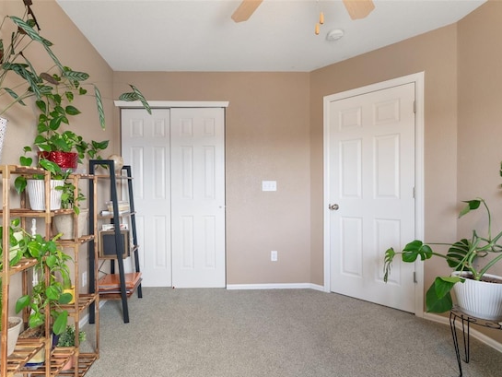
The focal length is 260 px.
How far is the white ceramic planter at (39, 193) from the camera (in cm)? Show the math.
Edges: (26, 192), (62, 192)
Actual size ≈ 18.5 cm
Apparent size = 62 - 26 = 36 px
Depth = focal length * actual size / apparent size = 260 * 18.5 / 36 = 133.6 cm
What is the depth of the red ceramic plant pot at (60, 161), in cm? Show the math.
Edges: (37, 155), (78, 158)
Actual size ≈ 23.8 cm
Apparent size = sqrt((78 - 37)^2 + (158 - 155)^2) = 41 px
Depth = focal length * actual size / apparent size = 260 * 23.8 / 41 = 150.9 cm
